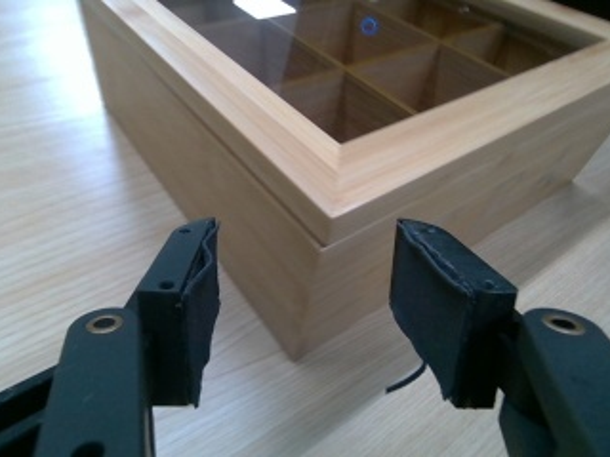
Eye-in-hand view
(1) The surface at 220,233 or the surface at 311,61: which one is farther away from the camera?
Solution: The surface at 311,61
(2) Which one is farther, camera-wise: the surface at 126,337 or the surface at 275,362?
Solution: The surface at 275,362
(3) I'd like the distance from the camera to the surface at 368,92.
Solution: About 19.4 cm
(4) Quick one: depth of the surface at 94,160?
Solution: About 24.1 cm
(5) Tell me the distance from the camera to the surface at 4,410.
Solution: About 5.8 cm
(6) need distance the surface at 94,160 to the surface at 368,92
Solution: About 16.5 cm
